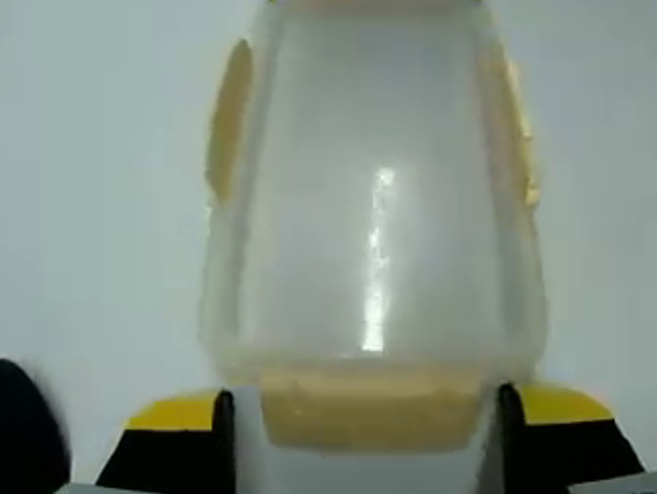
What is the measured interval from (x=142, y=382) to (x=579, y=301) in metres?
0.15

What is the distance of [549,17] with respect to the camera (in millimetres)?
178

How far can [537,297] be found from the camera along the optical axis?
0.13 metres

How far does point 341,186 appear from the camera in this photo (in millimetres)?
153

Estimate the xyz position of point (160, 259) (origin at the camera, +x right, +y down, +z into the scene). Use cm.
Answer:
(-6.3, 0.6, 15.3)

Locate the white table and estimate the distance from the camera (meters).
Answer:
(13,150), 0.183 meters

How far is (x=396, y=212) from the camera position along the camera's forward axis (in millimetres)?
148

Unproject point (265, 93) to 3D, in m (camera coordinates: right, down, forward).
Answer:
(-0.028, -0.064, 0.171)

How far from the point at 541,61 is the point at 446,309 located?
0.13 meters

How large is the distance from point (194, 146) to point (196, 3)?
10.3 cm

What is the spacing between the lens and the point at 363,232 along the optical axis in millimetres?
147

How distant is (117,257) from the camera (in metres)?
0.15

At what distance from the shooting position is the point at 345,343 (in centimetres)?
13.3

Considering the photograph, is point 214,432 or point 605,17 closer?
point 214,432

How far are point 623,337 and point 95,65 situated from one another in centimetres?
27.8

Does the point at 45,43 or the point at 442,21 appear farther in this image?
the point at 45,43

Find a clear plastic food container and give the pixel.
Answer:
(373, 192)

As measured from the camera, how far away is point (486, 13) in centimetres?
18.0

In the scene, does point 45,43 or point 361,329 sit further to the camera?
point 45,43
